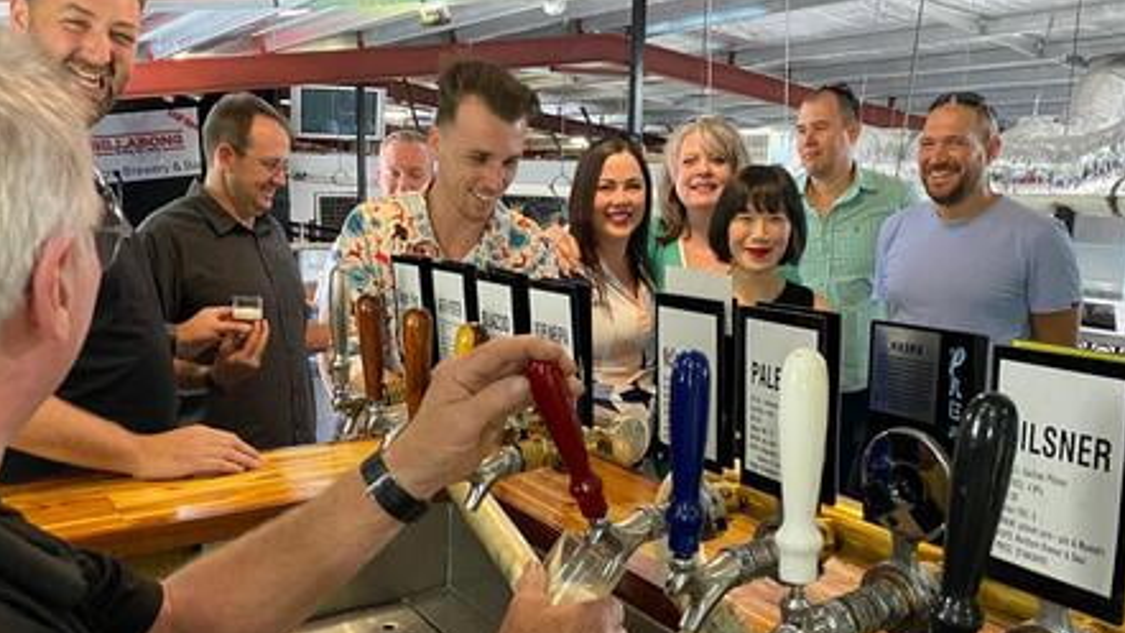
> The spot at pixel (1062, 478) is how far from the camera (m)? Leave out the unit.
1.30
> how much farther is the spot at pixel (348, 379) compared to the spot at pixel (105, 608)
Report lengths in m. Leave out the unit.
0.41
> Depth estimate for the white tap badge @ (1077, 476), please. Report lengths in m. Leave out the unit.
1.30
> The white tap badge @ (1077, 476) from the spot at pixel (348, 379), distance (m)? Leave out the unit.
0.86
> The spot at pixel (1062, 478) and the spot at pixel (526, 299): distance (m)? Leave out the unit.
0.58
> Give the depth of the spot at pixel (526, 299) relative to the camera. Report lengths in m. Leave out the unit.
1.70
